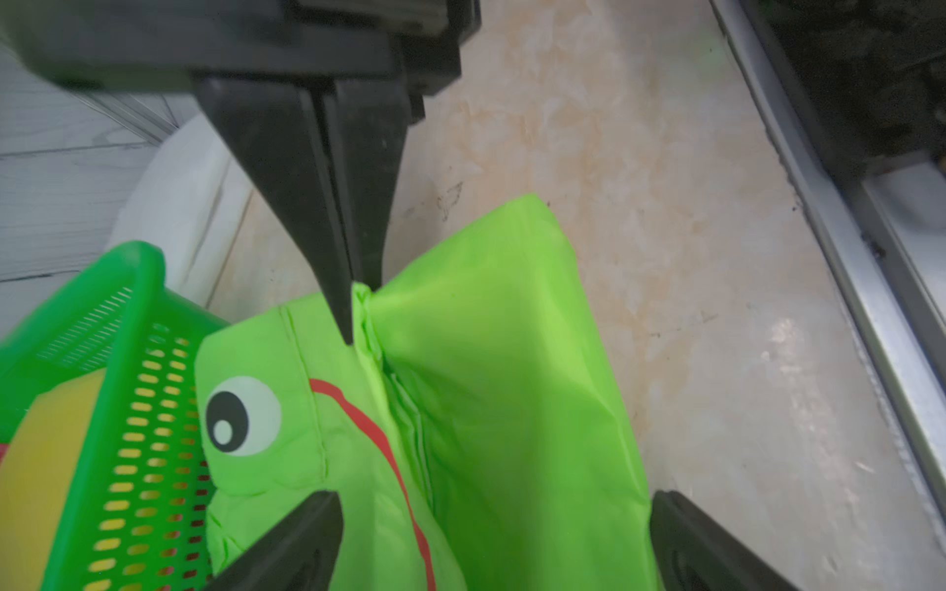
Q1. Is the separation between the green basket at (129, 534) and the tool tip below 91 mm?
A1. no

